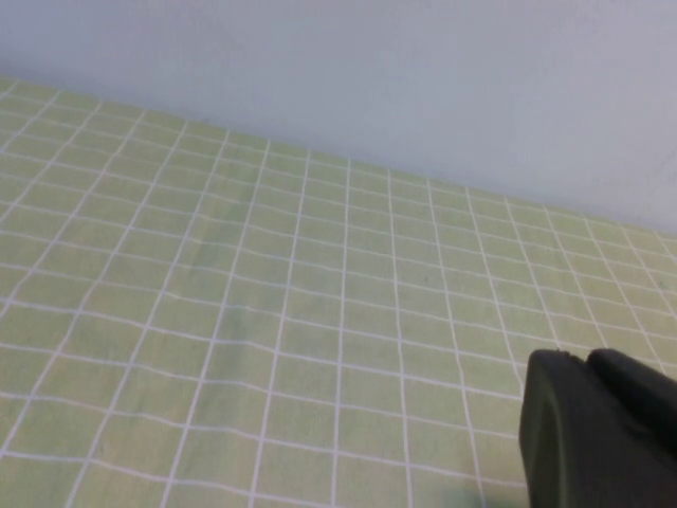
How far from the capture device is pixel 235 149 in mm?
723

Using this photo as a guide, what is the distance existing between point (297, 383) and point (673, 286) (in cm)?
45.0

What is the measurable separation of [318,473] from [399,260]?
26.0 cm

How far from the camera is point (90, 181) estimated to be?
608 millimetres

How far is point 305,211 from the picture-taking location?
64.9 cm

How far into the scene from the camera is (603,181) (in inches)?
30.07

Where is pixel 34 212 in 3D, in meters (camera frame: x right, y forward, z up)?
(-0.258, 0.553, 0.044)

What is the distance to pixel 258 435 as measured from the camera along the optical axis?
1.354 feet

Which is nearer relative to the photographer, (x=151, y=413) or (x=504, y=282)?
(x=151, y=413)

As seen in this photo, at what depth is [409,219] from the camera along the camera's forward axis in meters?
0.679

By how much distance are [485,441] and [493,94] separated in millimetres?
412

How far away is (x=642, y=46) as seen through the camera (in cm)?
66.2

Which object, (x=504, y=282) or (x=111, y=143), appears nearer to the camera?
(x=504, y=282)

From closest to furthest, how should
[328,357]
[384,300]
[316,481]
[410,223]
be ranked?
1. [316,481]
2. [328,357]
3. [384,300]
4. [410,223]

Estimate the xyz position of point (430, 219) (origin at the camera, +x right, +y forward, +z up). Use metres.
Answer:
(0.103, 0.688, 0.047)

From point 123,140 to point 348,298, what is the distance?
31.8 cm

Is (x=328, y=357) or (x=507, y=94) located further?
(x=507, y=94)

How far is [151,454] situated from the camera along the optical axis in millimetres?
386

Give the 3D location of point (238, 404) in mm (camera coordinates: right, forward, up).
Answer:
(-64, 429, -95)

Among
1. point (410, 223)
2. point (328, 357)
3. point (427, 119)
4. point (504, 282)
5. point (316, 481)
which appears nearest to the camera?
point (316, 481)

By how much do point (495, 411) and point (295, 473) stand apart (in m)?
0.166

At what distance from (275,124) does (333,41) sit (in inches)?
4.80

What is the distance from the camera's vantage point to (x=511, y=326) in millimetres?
565
